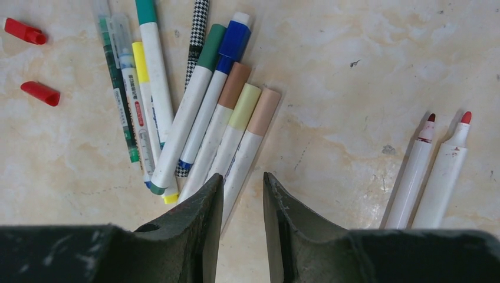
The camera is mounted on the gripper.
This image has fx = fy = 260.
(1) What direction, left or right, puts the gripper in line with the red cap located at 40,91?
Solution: left
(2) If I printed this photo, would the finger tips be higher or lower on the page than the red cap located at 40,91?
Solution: lower
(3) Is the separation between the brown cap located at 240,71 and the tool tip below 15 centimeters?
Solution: yes
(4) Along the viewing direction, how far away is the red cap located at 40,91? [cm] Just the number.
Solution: 21.5
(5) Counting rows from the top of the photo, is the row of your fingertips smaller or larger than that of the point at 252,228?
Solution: smaller
